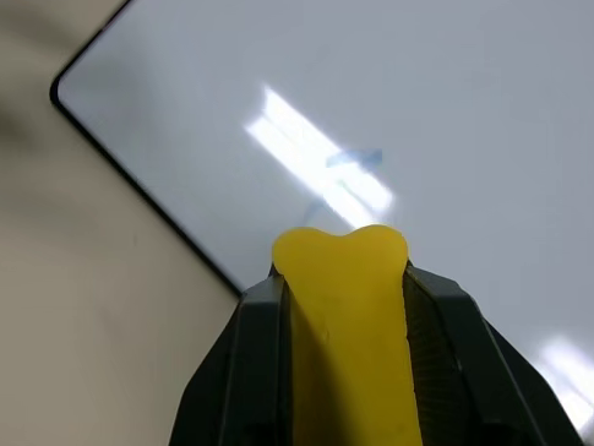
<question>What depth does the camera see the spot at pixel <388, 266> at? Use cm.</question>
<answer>10.0 cm</answer>
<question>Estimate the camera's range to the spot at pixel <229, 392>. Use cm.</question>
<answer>6.4 cm</answer>
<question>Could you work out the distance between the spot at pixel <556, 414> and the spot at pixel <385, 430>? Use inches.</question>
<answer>1.3 in</answer>
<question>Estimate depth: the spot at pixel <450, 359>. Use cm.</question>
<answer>6.9 cm</answer>
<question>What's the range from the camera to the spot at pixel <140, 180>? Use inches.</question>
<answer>8.2 in</answer>
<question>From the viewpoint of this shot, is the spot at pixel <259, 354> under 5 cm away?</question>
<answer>no</answer>
